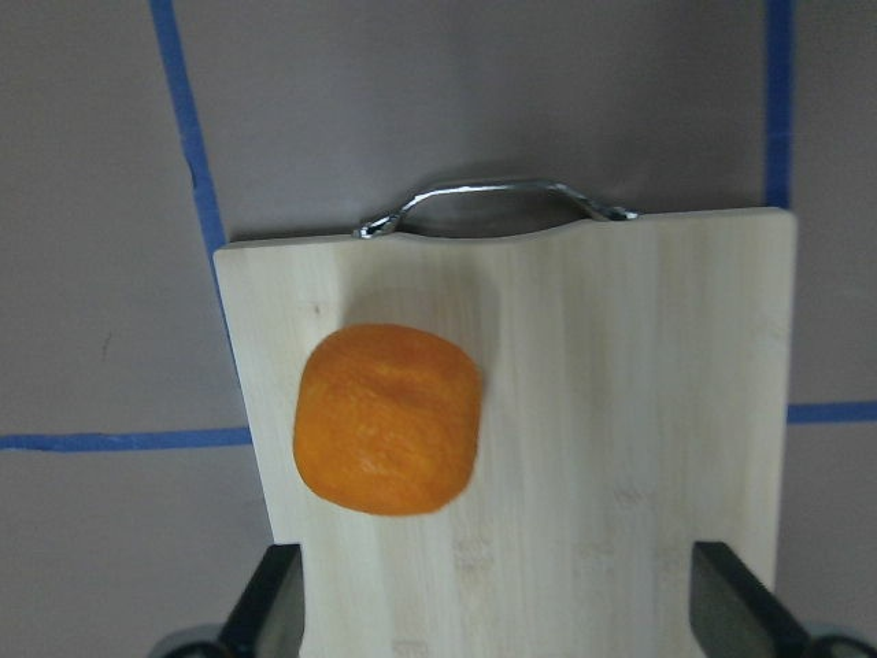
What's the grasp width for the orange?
Roughly 6.6 cm
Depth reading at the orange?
Roughly 21.3 cm
